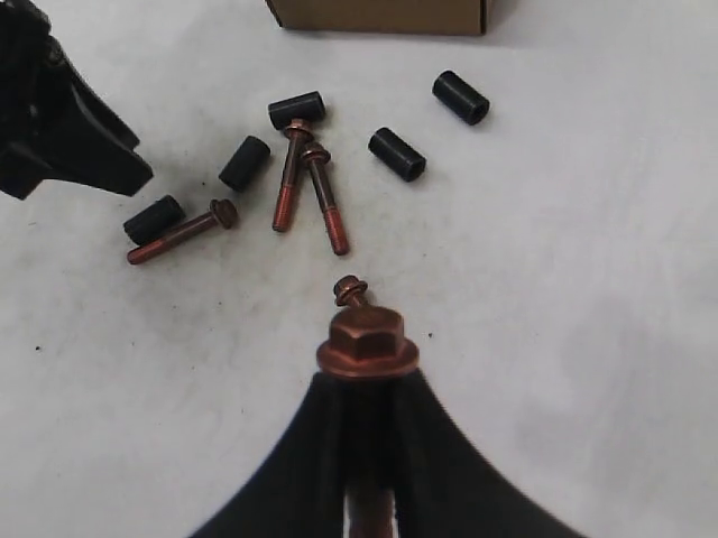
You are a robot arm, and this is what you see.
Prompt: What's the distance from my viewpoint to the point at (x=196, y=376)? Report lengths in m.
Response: From the lens, the point at (x=196, y=376) is about 0.311 m away.

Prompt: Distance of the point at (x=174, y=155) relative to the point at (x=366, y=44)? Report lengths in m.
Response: The distance from the point at (x=366, y=44) to the point at (x=174, y=155) is 0.152 m.

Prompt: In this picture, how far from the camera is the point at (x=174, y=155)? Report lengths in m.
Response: The image puts the point at (x=174, y=155) at a depth of 0.376 m.

